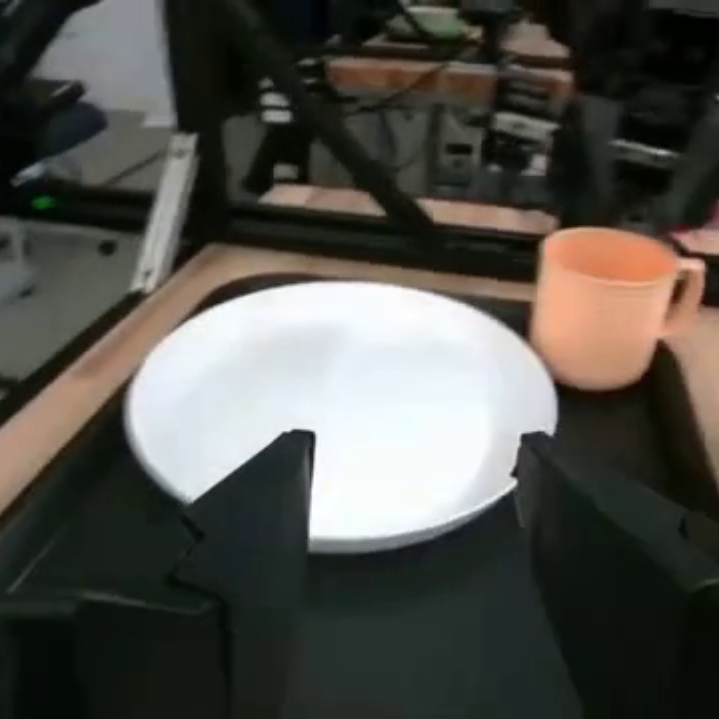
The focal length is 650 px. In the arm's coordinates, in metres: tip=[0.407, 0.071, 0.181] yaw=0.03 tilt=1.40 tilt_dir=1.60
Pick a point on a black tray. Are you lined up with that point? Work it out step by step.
Black tray: at (424, 636)
Spot straight below the gripper: below the picture
Offset right in the picture ≈ 0.012 m
Offset up in the picture ≈ 0.100 m
Picture right, in the arm's axes = (cos(yaw), sin(yaw)) = (cos(0.03), sin(0.03)) = (1.000, 0.030)
Picture up, in the arm's axes = (-sin(yaw), cos(yaw)) = (-0.030, 1.000)
Move = offset right × picture right + offset up × picture up = 0.012 × (1.000, 0.030) + 0.100 × (-0.030, 1.000) = (0.009, 0.100) m
Target = tip + move = (0.407, 0.071) + (0.009, 0.100) = (0.416, 0.171) m
Distance to move = √(0.009² + 0.100²) = 0.100 m
Lined up (within 0.02 m)? 0.100 ≥ 0.02, so no
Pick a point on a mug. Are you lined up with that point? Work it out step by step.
Mug: at (602, 316)
Spot straight below the gripper: below the picture
Offset right in the picture ≈ 0.134 m
Offset up in the picture ≈ 0.274 m
Picture right, in the arm's axes = (cos(yaw), sin(yaw)) = (cos(0.03), sin(0.03)) = (1.000, 0.030)
Picture up, in the arm's axes = (-sin(yaw), cos(yaw)) = (-0.030, 1.000)
Move = offset right × picture right + offset up × picture up = 0.134 × (1.000, 0.030) + 0.274 × (-0.030, 1.000) = (0.126, 0.278) m
Target = tip + move = (0.407, 0.071) + (0.126, 0.278) = (0.533, 0.349) m
Distance to move = √(0.126² + 0.278²) = 0.305 m
Lined up (within 0.02 m)? 0.305 ≥ 0.02, so no
